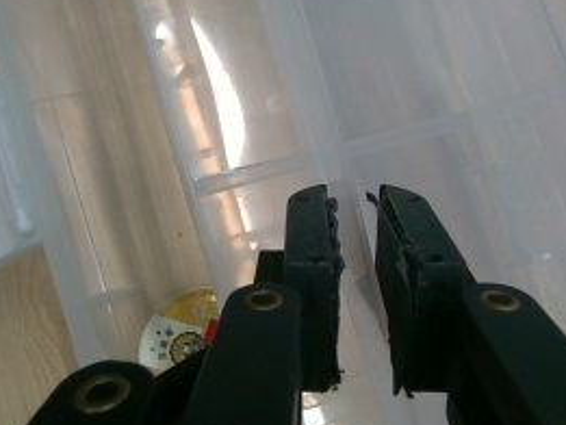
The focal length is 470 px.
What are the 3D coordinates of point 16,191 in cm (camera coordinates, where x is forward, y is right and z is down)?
(17.3, -9.5, -0.7)

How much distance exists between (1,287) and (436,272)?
9.69 inches

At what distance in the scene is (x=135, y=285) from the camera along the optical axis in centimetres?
26.9

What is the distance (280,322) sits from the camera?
2.69 inches

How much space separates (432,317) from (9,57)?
0.182 meters

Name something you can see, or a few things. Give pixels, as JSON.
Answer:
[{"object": "tray", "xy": [460, 118]}]

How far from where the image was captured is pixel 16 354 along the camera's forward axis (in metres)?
0.249

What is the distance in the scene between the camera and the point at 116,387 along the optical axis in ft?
0.202

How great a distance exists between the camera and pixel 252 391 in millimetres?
56

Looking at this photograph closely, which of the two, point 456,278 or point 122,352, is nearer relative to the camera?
point 456,278

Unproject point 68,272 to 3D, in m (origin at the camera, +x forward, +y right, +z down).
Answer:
(0.174, -0.076, 0.021)

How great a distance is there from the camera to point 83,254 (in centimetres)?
26.4

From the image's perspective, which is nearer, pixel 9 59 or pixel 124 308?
pixel 9 59

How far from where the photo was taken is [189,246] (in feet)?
0.916

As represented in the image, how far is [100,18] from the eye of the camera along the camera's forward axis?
0.290 meters

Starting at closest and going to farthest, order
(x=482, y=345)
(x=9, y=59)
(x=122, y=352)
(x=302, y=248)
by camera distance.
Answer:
(x=482, y=345) → (x=302, y=248) → (x=9, y=59) → (x=122, y=352)

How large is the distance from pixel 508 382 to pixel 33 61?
0.980 ft
